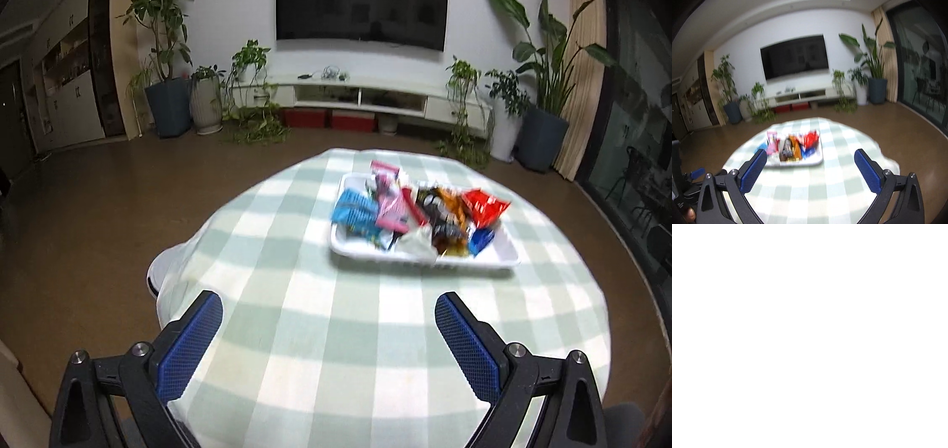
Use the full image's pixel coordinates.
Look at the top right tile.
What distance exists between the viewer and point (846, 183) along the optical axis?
0.26 m

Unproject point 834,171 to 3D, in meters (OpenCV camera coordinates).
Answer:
(0.081, 0.171, 0.312)

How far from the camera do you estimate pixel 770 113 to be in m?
2.05

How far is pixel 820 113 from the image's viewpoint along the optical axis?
1.92 meters

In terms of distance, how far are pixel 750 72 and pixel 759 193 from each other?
8.055 ft

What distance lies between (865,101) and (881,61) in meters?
0.93

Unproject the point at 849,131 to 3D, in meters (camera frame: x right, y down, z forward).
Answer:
(0.196, 0.061, 0.502)

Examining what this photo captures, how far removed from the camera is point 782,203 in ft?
0.74

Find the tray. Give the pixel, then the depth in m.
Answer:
(816, 161), 0.328 m

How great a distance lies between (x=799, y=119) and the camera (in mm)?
1853

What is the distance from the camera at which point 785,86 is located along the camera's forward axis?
7.117 feet

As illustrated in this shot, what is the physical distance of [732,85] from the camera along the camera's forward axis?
198.5 centimetres

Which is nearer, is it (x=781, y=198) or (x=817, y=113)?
(x=781, y=198)

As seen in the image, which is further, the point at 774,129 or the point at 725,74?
the point at 725,74

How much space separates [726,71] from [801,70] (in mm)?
1894

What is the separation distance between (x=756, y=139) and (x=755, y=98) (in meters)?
1.81

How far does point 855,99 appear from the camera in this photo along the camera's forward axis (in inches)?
79.08

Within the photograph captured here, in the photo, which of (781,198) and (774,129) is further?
(774,129)
